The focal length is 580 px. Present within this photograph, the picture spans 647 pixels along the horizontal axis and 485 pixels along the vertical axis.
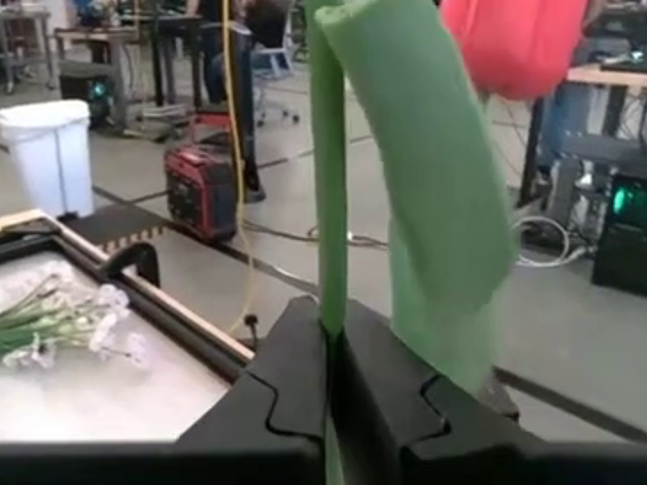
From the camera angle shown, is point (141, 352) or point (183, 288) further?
point (183, 288)

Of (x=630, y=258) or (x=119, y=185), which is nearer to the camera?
(x=630, y=258)

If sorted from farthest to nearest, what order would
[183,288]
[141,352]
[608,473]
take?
[183,288] > [141,352] > [608,473]

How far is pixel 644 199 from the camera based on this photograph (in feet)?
7.848

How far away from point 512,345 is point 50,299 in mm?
1818

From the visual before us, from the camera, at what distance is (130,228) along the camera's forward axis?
2.975 metres

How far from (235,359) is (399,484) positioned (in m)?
0.459

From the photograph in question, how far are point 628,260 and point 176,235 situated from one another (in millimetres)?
2115

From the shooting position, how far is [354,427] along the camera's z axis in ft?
0.270

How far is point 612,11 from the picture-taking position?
288.8 centimetres

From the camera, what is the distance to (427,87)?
8.3 centimetres

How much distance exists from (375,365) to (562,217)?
9.943 feet

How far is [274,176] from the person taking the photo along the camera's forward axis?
3.830 meters

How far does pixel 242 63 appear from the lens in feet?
10.084

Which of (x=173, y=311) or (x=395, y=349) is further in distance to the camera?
(x=173, y=311)

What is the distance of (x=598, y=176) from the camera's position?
270.6 centimetres

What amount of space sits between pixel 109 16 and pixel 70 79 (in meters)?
0.612

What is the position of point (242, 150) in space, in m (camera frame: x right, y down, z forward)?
(-0.476, -0.538, 3.302)

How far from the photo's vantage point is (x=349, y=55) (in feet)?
0.264

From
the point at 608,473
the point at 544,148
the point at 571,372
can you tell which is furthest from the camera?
the point at 544,148

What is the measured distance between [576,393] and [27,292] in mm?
1718

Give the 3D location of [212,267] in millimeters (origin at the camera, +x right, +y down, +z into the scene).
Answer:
(-525, 116, 2659)

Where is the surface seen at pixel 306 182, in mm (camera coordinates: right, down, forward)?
(-119, -396, 3757)
